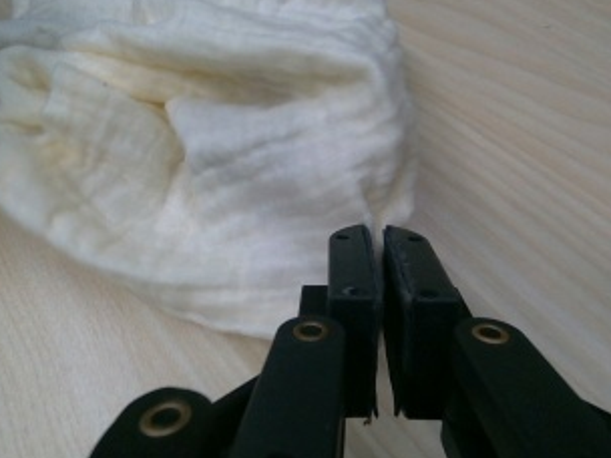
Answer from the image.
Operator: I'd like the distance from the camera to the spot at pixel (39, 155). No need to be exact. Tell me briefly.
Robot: About 13 centimetres from the camera.
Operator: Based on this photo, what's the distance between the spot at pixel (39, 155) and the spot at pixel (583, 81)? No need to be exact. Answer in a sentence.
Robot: I'd say 20 centimetres.
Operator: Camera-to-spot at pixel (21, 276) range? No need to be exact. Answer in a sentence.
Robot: It's roughly 15 centimetres from the lens.
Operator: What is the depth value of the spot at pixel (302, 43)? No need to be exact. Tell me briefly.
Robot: Depth: 12 centimetres.
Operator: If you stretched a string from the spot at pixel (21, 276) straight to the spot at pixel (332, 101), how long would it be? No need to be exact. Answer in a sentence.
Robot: The distance is about 12 centimetres.
